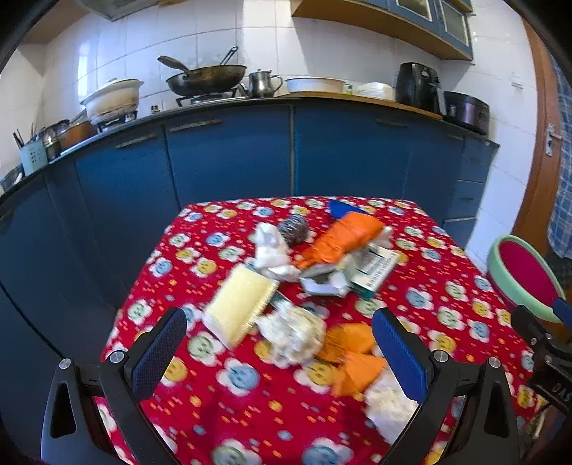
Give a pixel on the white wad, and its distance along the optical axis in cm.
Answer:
(388, 402), 12.1 cm

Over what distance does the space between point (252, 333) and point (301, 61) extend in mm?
1202

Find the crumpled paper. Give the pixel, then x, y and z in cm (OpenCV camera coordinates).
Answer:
(291,331), at (0.9, 7.3, 17.6)

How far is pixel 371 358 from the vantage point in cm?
16.8

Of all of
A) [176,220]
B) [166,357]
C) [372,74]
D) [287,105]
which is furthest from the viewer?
[372,74]

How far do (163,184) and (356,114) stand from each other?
0.651 m

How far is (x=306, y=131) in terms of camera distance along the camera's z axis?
604 mm

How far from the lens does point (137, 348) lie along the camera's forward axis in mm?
68

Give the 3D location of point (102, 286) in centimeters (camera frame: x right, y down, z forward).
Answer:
(-83.0, 19.6, 76.6)

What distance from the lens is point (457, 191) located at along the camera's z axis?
2.787 feet

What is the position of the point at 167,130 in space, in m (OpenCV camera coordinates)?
(-0.331, -0.331, 0.519)

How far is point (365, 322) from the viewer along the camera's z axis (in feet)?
0.732

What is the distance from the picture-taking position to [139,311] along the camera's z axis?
0.780 ft

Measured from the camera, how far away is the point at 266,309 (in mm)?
246

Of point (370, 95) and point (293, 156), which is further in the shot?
point (370, 95)

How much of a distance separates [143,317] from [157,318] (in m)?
0.023

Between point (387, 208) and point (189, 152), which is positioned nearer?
point (387, 208)

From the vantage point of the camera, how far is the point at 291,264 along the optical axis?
276 mm

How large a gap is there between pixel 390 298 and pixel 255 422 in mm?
210
